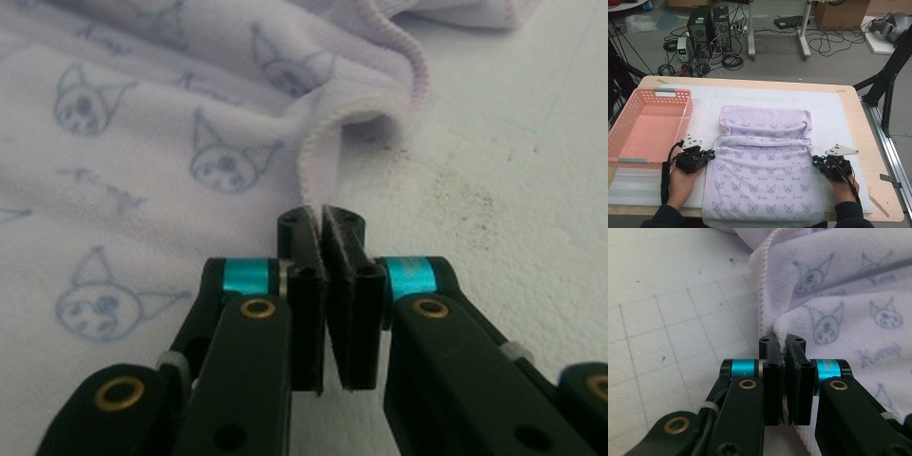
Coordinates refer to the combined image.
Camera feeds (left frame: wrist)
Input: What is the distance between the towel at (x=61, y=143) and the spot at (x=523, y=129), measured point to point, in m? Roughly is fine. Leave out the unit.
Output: 0.16
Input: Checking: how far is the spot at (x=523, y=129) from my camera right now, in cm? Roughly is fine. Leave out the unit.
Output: 15
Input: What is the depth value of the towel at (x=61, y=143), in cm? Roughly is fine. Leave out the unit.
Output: 13
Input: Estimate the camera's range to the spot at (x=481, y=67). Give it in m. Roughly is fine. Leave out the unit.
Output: 0.16
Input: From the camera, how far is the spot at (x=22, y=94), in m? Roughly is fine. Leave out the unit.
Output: 0.15
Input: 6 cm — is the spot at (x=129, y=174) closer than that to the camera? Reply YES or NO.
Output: NO.
